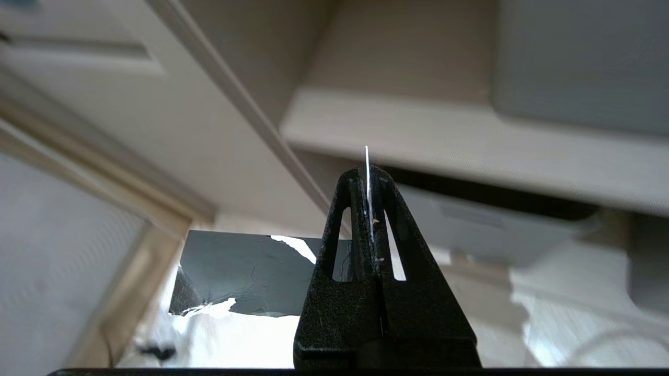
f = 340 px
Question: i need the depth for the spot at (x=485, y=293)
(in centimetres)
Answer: Measured from the camera, the spot at (x=485, y=293) is 65.2 cm away.

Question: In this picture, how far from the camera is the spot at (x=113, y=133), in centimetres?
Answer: In camera coordinates, the spot at (x=113, y=133) has a depth of 56.5 cm.

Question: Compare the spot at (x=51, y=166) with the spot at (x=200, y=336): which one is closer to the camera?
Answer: Comparing the spot at (x=51, y=166) with the spot at (x=200, y=336), the nearer to the camera is the spot at (x=51, y=166).

